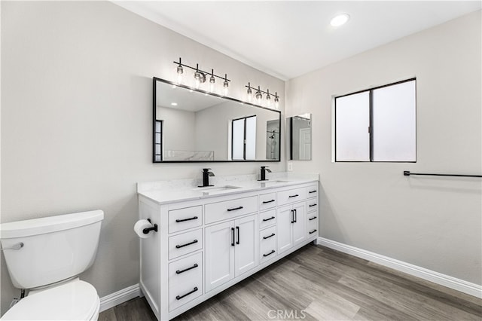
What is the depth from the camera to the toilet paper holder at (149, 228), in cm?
140.2
